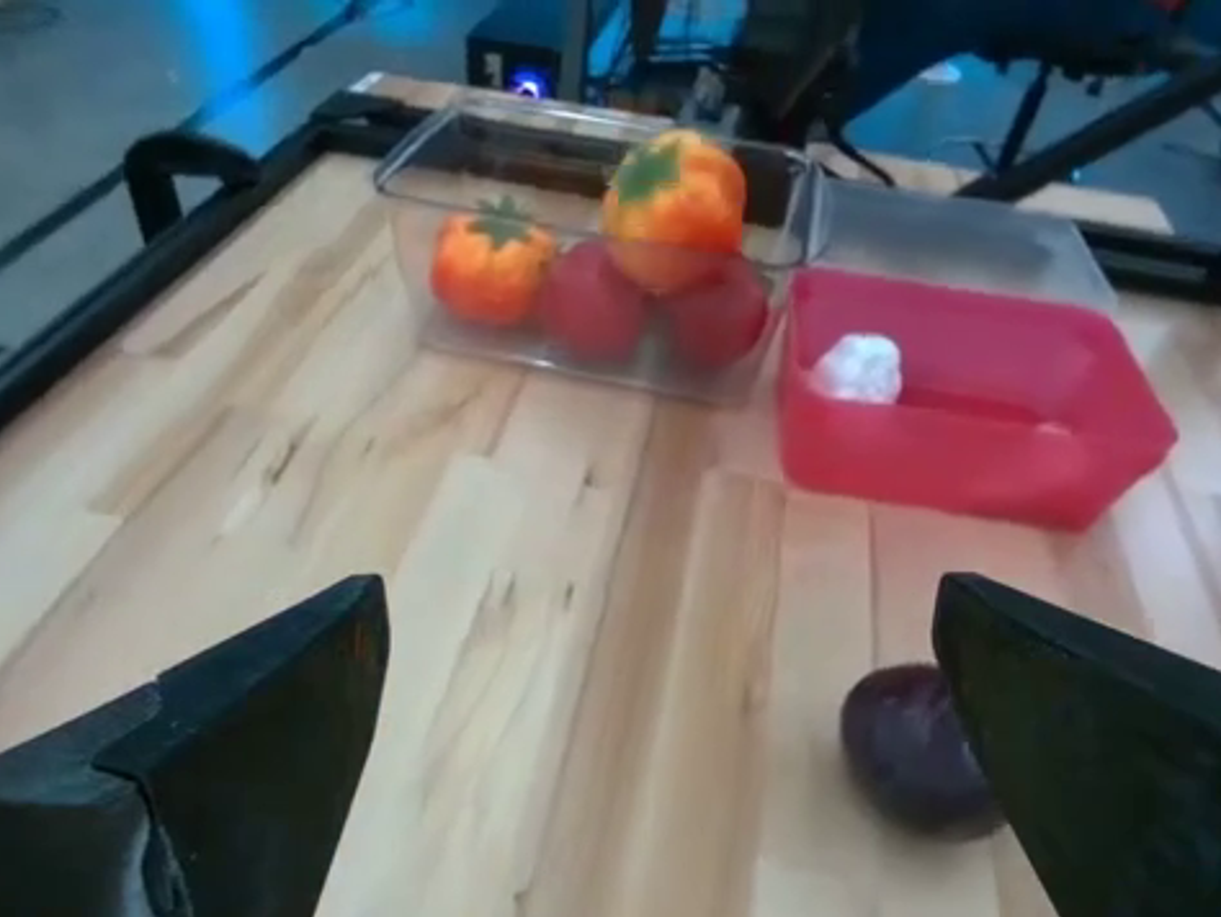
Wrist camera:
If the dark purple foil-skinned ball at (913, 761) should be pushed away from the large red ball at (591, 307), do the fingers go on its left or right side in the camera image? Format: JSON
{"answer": "left"}
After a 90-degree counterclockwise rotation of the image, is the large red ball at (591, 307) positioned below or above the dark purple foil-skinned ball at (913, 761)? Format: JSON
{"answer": "below"}
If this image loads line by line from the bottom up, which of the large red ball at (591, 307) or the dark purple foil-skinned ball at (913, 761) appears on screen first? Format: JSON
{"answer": "the dark purple foil-skinned ball"}
